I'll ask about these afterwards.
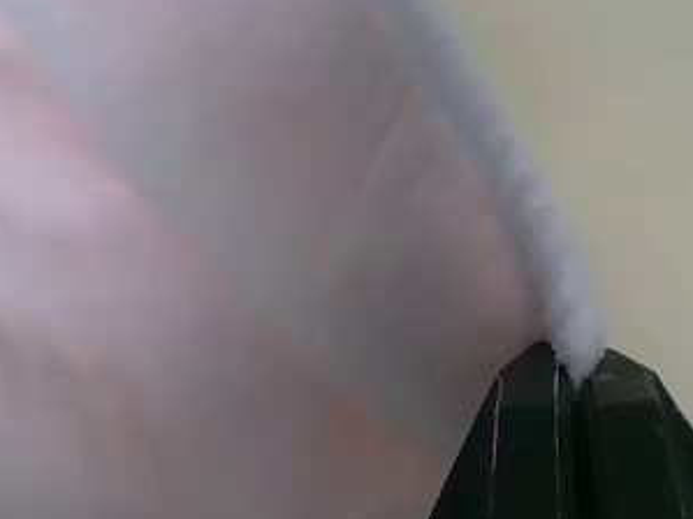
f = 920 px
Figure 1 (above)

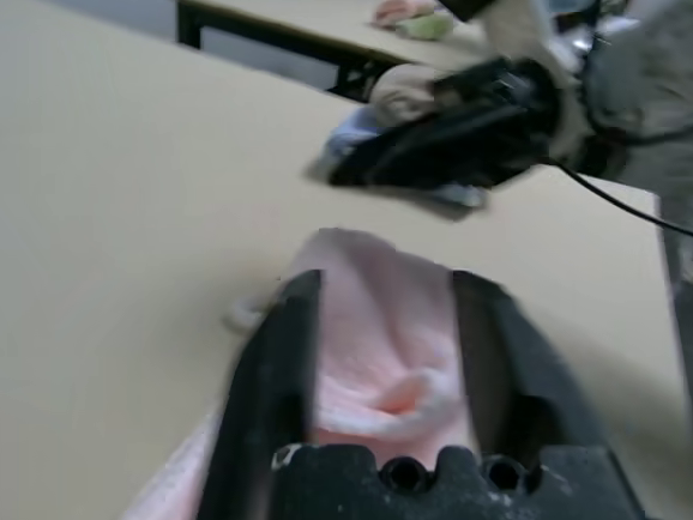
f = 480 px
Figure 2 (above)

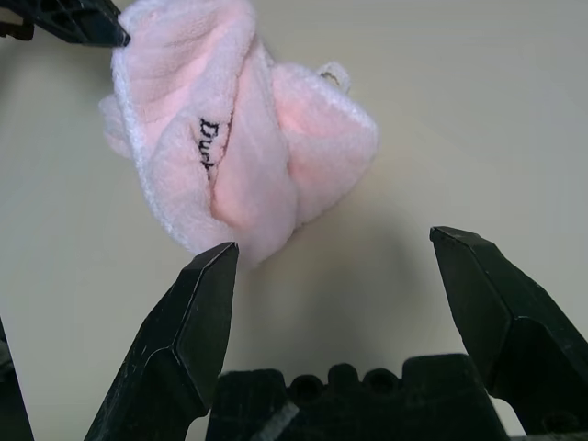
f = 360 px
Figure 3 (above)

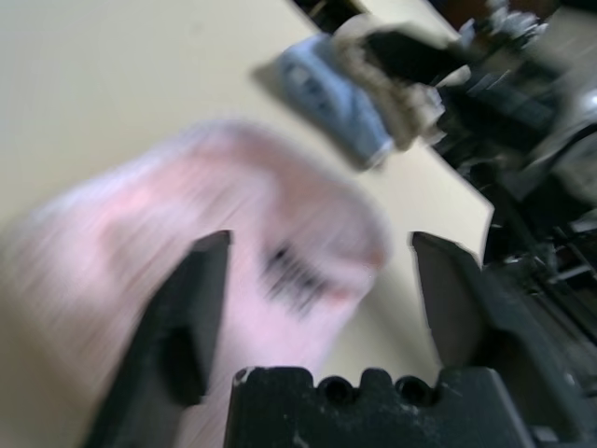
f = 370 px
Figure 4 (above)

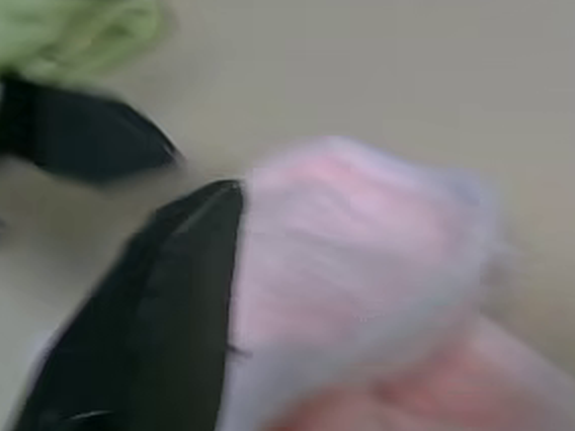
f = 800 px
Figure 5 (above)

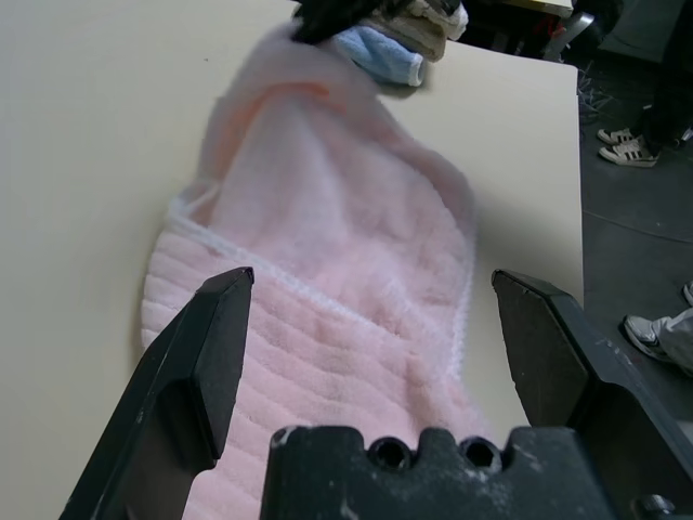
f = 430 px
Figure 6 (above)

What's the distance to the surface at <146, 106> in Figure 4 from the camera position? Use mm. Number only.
276
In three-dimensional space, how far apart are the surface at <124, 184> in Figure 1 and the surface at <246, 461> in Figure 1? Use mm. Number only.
62
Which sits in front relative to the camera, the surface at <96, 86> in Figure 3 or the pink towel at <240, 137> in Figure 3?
pink towel at <240, 137> in Figure 3
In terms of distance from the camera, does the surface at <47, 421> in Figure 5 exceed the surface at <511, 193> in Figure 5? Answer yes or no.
No
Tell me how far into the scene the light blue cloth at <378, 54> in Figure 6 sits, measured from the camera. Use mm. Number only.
475
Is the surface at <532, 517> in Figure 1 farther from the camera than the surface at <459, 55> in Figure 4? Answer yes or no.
No
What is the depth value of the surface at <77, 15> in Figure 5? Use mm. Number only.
478
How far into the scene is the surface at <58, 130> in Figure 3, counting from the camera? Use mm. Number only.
263
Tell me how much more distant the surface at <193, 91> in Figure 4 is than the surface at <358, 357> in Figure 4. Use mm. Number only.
69
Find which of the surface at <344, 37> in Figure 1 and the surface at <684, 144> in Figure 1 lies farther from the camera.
surface at <684, 144> in Figure 1
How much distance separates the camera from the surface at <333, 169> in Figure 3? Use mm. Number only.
192
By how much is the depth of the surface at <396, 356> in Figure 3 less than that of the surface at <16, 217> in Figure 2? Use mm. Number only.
183
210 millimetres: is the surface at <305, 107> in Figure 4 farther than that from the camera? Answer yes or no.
Yes
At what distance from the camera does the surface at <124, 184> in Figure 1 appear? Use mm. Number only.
193
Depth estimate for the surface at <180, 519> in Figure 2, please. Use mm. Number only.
180
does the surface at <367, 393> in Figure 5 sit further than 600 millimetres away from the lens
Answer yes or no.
No
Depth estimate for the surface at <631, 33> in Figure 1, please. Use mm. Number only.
256
